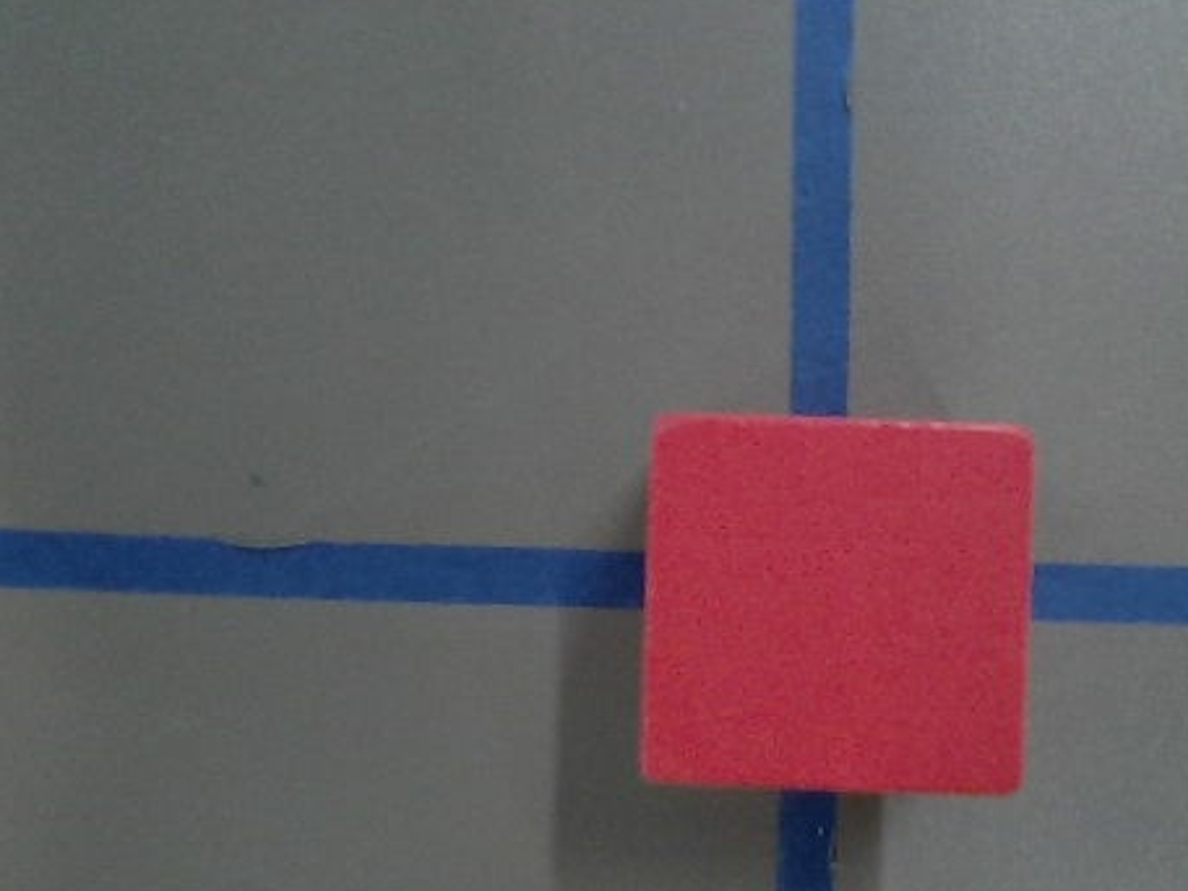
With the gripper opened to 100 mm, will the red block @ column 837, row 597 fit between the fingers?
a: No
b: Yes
b
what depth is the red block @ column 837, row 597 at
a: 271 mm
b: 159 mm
b
